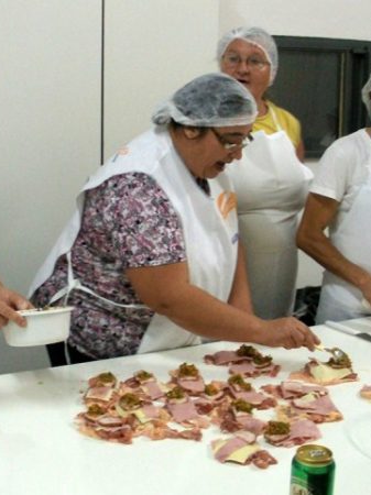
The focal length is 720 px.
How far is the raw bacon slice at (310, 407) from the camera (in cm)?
150.7
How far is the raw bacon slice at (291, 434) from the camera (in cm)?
138.5
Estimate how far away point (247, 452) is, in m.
1.313
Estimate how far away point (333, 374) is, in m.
1.685
